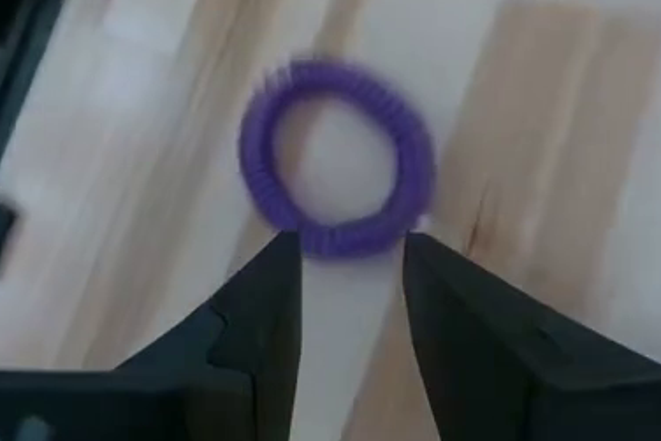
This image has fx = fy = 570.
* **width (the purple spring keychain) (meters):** 0.055
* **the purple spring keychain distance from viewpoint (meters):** 0.149
